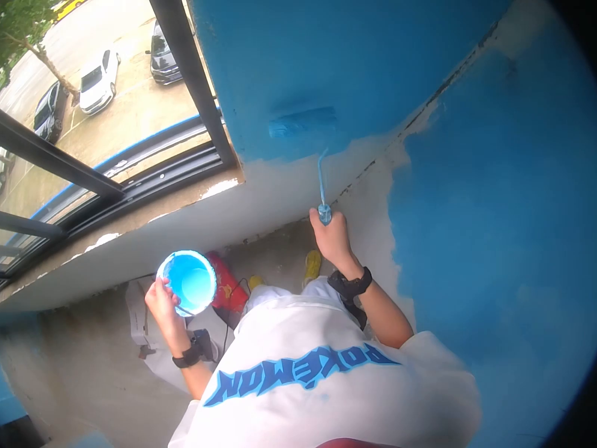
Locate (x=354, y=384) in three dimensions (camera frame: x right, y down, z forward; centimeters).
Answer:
(7.2, 18.9, 21.8)

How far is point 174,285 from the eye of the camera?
0.614 m

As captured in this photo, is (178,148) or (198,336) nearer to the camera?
(198,336)

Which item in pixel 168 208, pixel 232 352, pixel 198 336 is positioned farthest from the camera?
pixel 168 208

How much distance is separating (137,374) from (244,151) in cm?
210.5

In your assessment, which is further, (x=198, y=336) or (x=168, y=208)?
(x=168, y=208)

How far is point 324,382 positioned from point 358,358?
0.222 ft

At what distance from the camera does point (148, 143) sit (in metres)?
0.561

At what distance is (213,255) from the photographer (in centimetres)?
160.4

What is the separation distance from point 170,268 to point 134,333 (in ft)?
4.877

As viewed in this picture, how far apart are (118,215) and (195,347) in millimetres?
429

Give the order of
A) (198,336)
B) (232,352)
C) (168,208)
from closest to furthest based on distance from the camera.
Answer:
(232,352), (198,336), (168,208)

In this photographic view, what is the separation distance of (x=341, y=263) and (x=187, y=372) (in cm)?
39.3

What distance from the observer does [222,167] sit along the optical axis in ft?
1.797

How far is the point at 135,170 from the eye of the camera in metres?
0.549

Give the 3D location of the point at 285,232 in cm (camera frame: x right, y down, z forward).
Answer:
(-9.4, 6.4, 166.3)

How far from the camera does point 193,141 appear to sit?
0.581 metres

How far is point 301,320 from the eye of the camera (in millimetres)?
421

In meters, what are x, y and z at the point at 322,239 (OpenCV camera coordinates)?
(0.047, 0.031, 0.450)

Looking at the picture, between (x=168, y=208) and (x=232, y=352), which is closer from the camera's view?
(x=232, y=352)

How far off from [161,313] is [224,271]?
123.6 cm

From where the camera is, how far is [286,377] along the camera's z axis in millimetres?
253

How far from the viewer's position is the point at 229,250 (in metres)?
1.625
